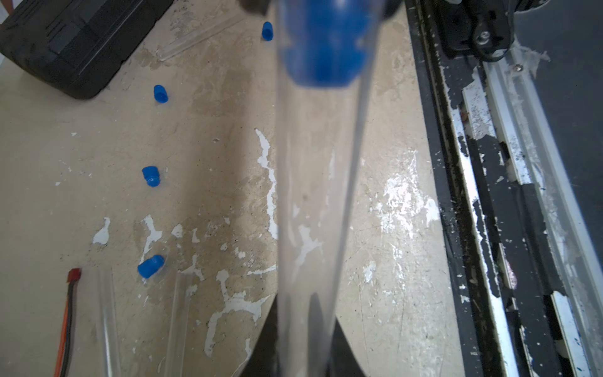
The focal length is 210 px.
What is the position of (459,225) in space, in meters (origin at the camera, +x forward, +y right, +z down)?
(0.208, 0.156, 0.037)

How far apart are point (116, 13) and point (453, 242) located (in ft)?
1.656

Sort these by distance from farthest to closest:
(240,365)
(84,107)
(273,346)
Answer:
(84,107) → (240,365) → (273,346)

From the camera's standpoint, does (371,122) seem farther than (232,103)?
No

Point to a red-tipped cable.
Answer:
[66,319]

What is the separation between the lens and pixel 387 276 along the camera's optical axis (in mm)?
200

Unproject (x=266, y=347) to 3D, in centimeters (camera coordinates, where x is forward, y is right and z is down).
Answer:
(6.5, -1.0, 4.6)

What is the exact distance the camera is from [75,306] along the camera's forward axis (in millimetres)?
230

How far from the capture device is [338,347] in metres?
0.064

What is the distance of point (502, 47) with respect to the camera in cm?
24.1

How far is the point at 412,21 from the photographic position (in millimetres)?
288

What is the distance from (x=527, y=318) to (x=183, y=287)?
314 mm

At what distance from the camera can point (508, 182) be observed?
208mm

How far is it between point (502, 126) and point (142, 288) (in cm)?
41.7

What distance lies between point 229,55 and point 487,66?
1.089ft

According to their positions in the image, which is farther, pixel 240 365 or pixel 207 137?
pixel 207 137

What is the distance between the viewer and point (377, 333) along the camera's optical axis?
0.187m

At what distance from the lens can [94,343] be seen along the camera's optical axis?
8.49 inches
